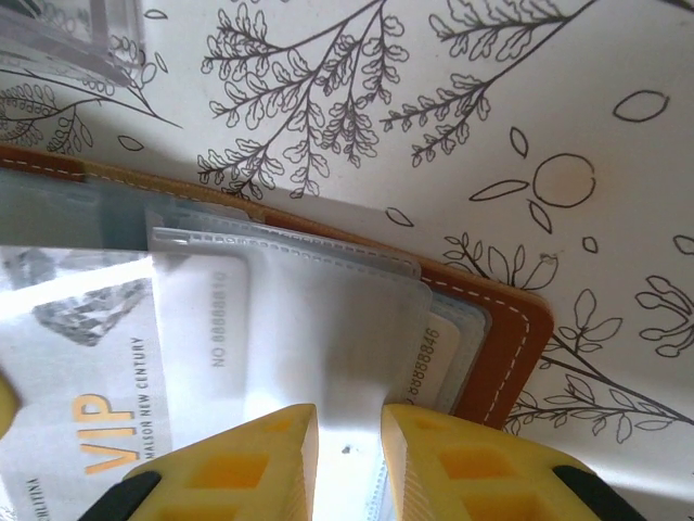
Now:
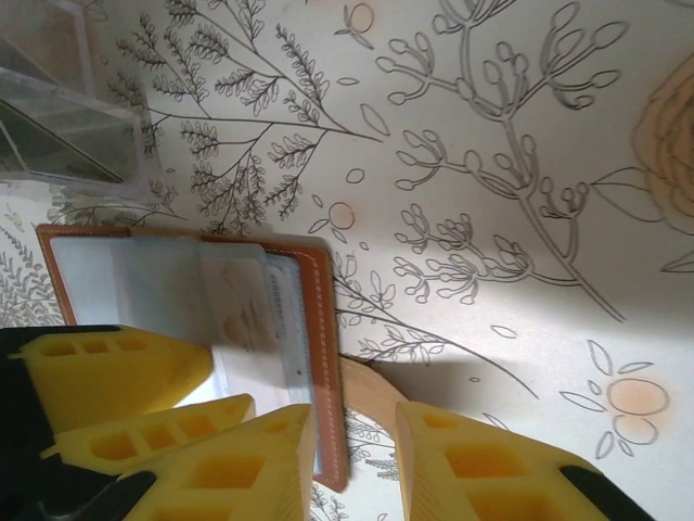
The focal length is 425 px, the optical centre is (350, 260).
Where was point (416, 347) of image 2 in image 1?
[614, 416]
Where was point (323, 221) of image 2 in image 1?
[516, 185]
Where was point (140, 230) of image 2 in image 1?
[64, 130]
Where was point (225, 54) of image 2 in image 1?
out of view
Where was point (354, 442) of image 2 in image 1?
hidden
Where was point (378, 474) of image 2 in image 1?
out of view
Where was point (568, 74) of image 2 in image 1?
out of view
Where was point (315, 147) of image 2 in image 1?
[564, 22]
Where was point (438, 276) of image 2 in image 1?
out of view
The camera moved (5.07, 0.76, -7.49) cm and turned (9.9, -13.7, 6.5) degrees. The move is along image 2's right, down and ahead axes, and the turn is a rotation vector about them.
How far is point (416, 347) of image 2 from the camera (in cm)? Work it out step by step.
Same point in image 1: (614, 416)
Lens distortion: small
Corrected for the turn = (614, 416) rotated by (-9.9, 13.7, -6.5) degrees = (848, 506)
Disparity in x = 848 − 416 = 432 px
Pixels from centre = 848 − 350 = 498 px
Depth = (focal length × move right − pixels from centre × move ahead) ÷ disparity = (425 × 5.07 − 498 × (-7.49)) ÷ 432 = (2154.75 − (-3730.02)) ÷ 432 = 5884.77 ÷ 432 = 13.6 cm
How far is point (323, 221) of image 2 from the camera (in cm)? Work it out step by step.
Same point in image 1: (516, 185)
Lens distortion: small
Corrected for the turn = (516, 185) rotated by (-9.9, 13.7, -6.5) degrees = (636, 228)
Disparity in x = 636 − 323 = 313 px
Pixels from centre = 636 − 350 = 286 px
Depth = (focal length × move right − pixels from centre × move ahead) ÷ disparity = (425 × 5.07 − 286 × (-7.49)) ÷ 313 = (2154.75 − (-2142.14)) ÷ 313 = 4296.89 ÷ 313 = 13.7 cm
